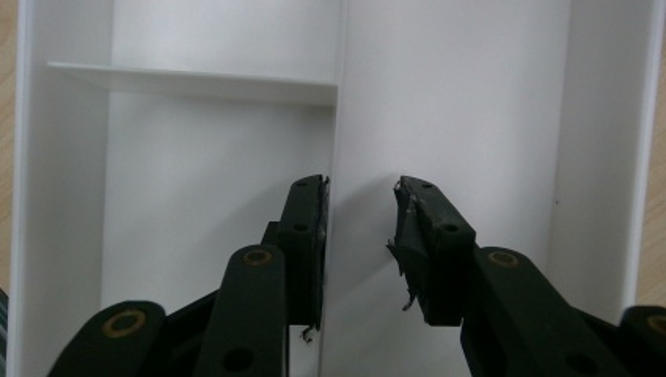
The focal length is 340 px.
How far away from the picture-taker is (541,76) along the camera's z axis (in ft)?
0.38

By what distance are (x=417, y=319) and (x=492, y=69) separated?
3.51 inches

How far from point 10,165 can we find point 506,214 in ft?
0.56

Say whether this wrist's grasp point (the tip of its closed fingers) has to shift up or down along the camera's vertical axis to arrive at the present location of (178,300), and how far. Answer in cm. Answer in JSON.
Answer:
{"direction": "down", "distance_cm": 3.7}

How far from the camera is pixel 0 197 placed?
0.12 m

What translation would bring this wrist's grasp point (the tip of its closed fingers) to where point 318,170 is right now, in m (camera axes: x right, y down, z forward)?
(-0.015, -0.008, 0.004)

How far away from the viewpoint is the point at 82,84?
0.09m

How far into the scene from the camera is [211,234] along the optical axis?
0.383 feet

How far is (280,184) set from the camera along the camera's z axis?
11.6 centimetres

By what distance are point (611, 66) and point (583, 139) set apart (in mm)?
25

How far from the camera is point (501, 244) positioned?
11.8 cm

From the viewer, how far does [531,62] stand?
0.11m

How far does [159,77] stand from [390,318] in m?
0.10

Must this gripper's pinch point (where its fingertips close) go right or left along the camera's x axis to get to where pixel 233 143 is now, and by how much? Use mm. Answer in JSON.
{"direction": "left", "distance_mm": 44}

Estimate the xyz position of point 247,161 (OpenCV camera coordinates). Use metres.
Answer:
(-0.029, -0.009, 0.115)

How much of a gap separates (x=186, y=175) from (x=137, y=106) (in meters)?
0.03

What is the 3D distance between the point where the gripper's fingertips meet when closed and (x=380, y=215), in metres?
0.009

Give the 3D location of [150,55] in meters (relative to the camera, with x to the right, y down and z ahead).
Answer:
(-0.060, -0.043, 0.111)

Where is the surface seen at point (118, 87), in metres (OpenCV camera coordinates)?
(-0.061, -0.029, 0.096)

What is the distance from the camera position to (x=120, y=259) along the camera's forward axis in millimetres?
117

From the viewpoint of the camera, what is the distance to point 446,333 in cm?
11.5

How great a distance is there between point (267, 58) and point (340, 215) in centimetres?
5.8
